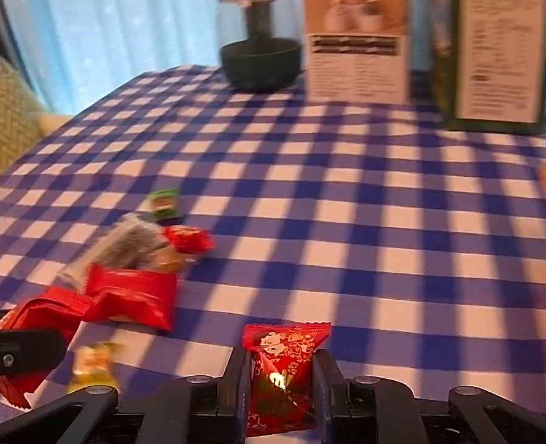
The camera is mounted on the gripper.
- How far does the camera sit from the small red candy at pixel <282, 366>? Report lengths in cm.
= 13
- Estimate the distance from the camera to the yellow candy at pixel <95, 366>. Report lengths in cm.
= 26
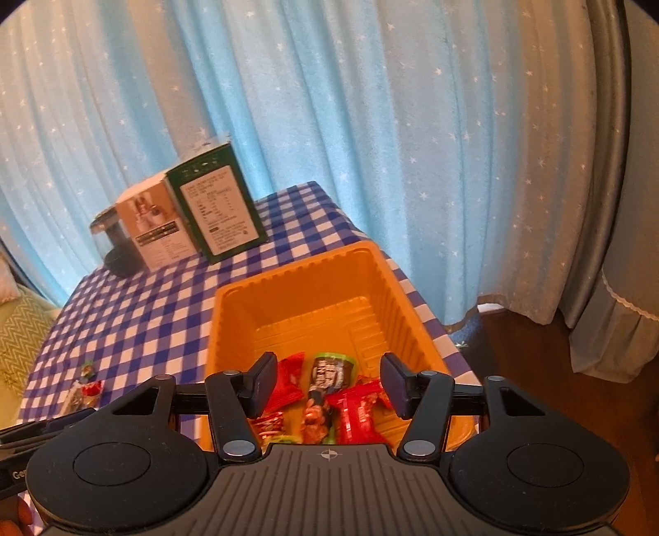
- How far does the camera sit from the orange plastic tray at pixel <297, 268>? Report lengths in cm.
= 39
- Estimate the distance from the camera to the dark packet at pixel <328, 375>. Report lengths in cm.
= 31
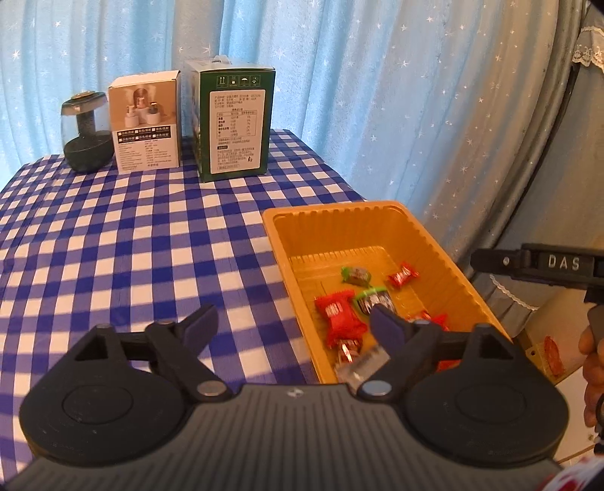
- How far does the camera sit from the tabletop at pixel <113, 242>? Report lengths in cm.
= 35
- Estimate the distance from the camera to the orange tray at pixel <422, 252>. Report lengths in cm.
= 35
